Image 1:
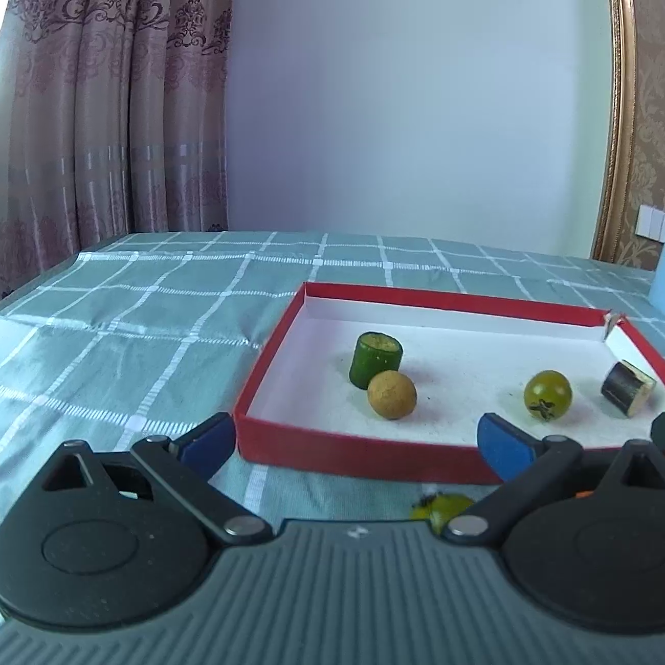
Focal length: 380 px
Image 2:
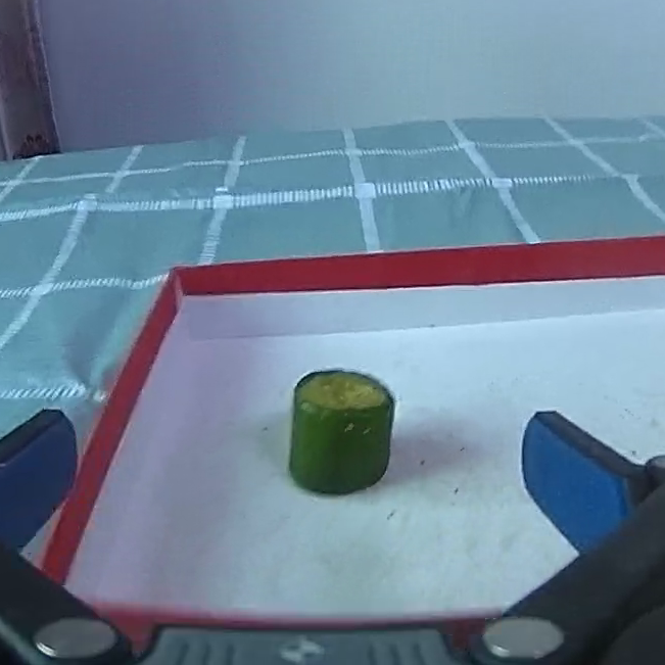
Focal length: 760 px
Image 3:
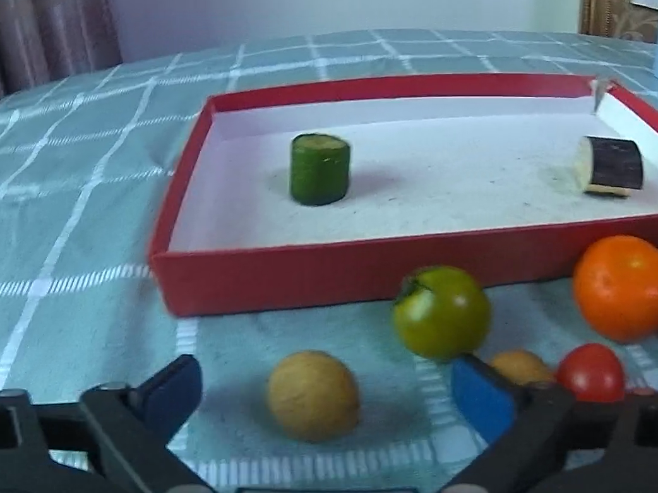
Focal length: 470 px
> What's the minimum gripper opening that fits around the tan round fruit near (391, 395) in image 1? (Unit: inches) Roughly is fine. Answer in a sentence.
The width of the tan round fruit near (391, 395) in image 1 is 1 inch.
